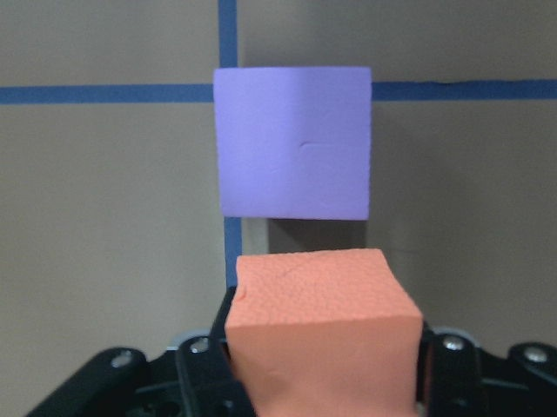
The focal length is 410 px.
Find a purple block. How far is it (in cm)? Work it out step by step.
Location: (294, 142)
Opposite edges: (217, 143), (370, 143)
Apparent size = 370 - 217 = 153 px
Physical size ≈ 6.0 cm
Distance = focal length × physical size / apparent size = 410 × 6.0 / 153 = 16.1 cm
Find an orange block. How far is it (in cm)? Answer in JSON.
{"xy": [324, 335], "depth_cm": 11.5}
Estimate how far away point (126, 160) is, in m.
0.235
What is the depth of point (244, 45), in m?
0.217
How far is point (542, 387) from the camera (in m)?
0.091
